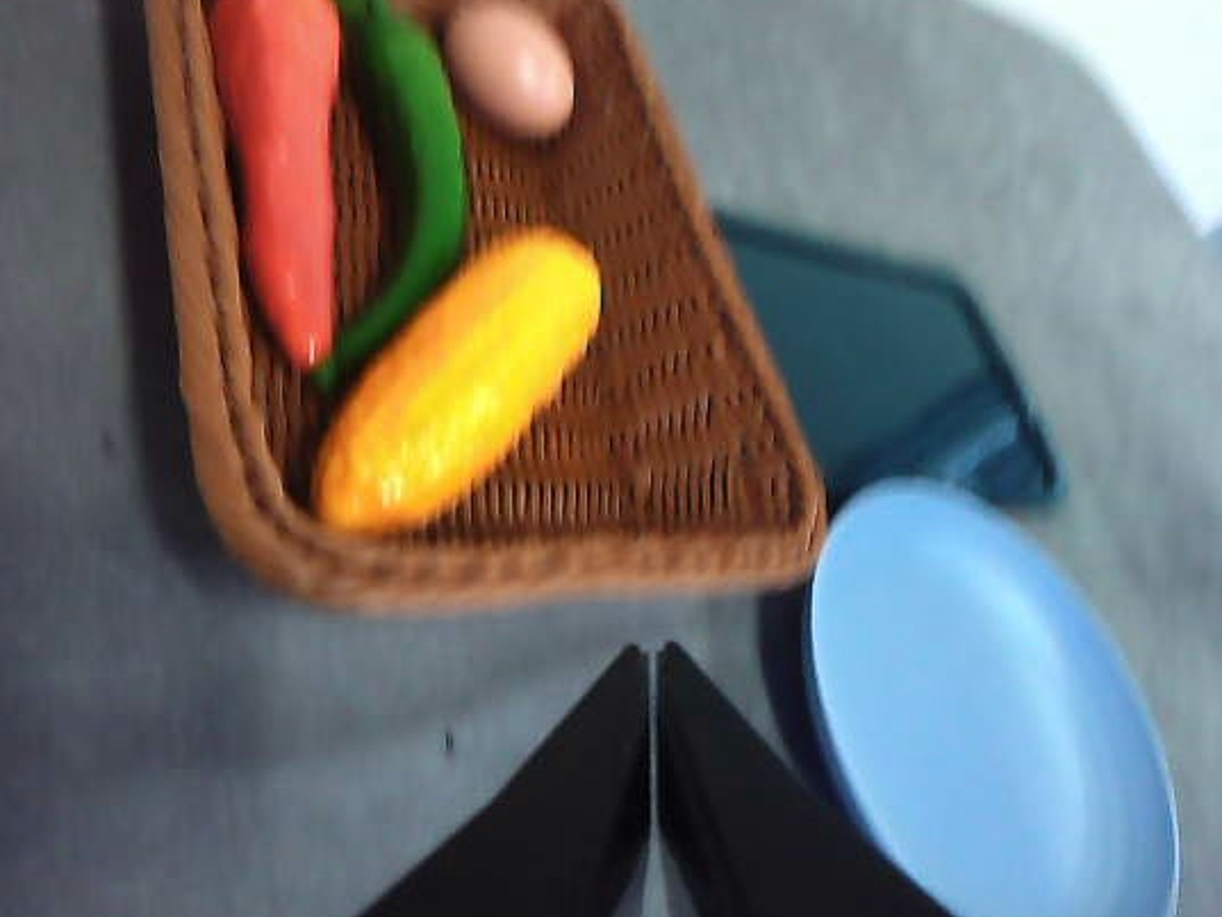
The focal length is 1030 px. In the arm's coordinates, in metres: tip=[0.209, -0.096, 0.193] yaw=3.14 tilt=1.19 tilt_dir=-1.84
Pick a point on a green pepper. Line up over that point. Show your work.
Green pepper: at (417, 164)
Going straight down, the gripper lands: below the picture
Error right in the picture ≈ -0.021 m
Error up in the picture ≈ 0.246 m
Picture right, in the arm's axes = (cos(yaw), sin(yaw)) = (cos(3.14), sin(3.14)) = (-1.000, 0.002)
Picture up, in the arm's axes = (-sin(yaw), cos(yaw)) = (-0.002, -1.000)
Move = error right × picture right + error up × picture up = -0.021 × (-1.000, 0.002) + 0.246 × (-0.002, -1.000) = (0.021, -0.246) m
Target = tip + move = (0.209, -0.096) + (0.021, -0.246) = (0.230, -0.342) m
Length of the move = √(0.021² + (-0.246)²) = 0.247 m
Lined up already (within 0.02 m)? 0.247 ≥ 0.02, so no
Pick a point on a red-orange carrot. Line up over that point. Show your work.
Red-orange carrot: at (283, 126)
Going straight down, the gripper lands: below the picture
Error right in the picture ≈ -0.063 m
Error up in the picture ≈ 0.223 m
Picture right, in the arm's axes = (cos(yaw), sin(yaw)) = (cos(3.14), sin(3.14)) = (-1.000, 0.002)
Picture up, in the arm's axes = (-sin(yaw), cos(yaw)) = (-0.002, -1.000)
Move = error right × picture right + error up × picture up = -0.063 × (-1.000, 0.002) + 0.223 × (-0.002, -1.000) = (0.063, -0.223) m
Target = tip + move = (0.209, -0.096) + (0.063, -0.223) = (0.272, -0.319) m
Length of the move = √(0.063² + (-0.223)²) = 0.232 m
Lined up already (within 0.02 m)? 0.232 ≥ 0.02, so no
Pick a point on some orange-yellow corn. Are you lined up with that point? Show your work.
Orange-yellow corn: at (458, 376)
Going straight down, the gripper lands: below the picture
Error right in the picture ≈ 0.004 m
Error up in the picture ≈ 0.148 m
Picture right, in the arm's axes = (cos(yaw), sin(yaw)) = (cos(3.14), sin(3.14)) = (-1.000, 0.002)
Picture up, in the arm's axes = (-sin(yaw), cos(yaw)) = (-0.002, -1.000)
Move = error right × picture right + error up × picture up = 0.004 × (-1.000, 0.002) + 0.148 × (-0.002, -1.000) = (-0.004, -0.148) m
Target = tip + move = (0.209, -0.096) + (-0.004, -0.148) = (0.205, -0.244) m
Length of the move = √((-0.004)² + (-0.148)²) = 0.148 m
Lined up (within 0.02 m)? 0.148 ≥ 0.02, so no
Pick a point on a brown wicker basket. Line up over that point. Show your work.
Brown wicker basket: at (663, 447)
Going straight down, the gripper lands: below the picture
Error right in the picture ≈ 0.092 m
Error up in the picture ≈ 0.185 m
Picture right, in the arm's axes = (cos(yaw), sin(yaw)) = (cos(3.14), sin(3.14)) = (-1.000, 0.002)
Picture up, in the arm's axes = (-sin(yaw), cos(yaw)) = (-0.002, -1.000)
Move = error right × picture right + error up × picture up = 0.092 × (-1.000, 0.002) + 0.185 × (-0.002, -1.000) = (-0.092, -0.185) m
Target = tip + move = (0.209, -0.096) + (-0.092, -0.185) = (0.117, -0.281) m
Length of the move = √((-0.092)² + (-0.185)²) = 0.207 m
Lined up already (within 0.02 m)? 0.207 ≥ 0.02, so no
